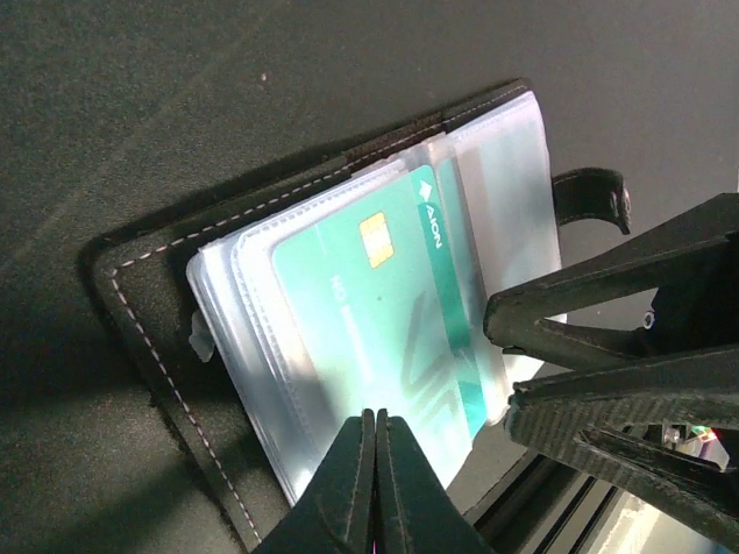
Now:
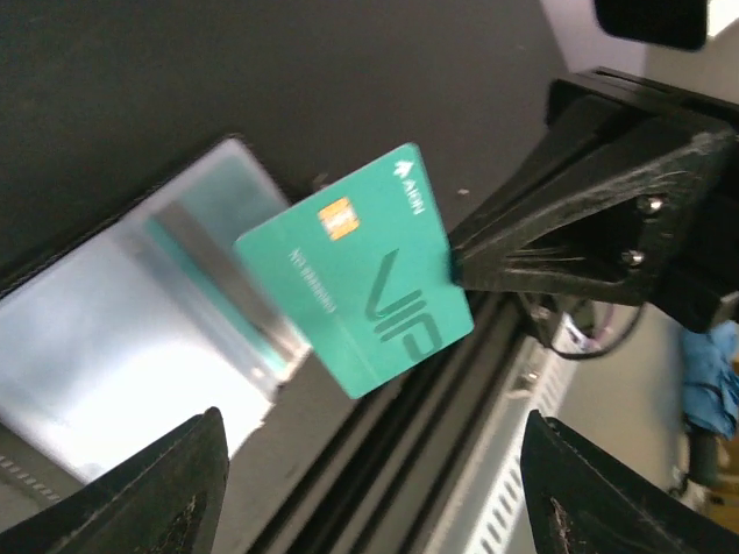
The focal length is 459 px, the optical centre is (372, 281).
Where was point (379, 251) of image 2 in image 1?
out of view
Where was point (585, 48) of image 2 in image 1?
out of view
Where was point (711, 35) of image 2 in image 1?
out of view
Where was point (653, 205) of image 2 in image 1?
out of view
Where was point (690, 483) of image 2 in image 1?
out of view
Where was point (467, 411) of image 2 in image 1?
[591, 511]
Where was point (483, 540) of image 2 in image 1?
out of view
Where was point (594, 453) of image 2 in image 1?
on the gripper
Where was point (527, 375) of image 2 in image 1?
hidden
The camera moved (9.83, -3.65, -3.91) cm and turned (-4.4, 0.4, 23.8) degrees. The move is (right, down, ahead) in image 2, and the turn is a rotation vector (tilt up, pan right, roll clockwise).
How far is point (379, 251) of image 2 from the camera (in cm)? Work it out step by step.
In image 1: out of view, so can't triangulate
Depth ≈ 13.5 cm
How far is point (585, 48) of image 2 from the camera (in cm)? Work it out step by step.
In image 1: out of view, so can't triangulate
Depth ≈ 58.9 cm
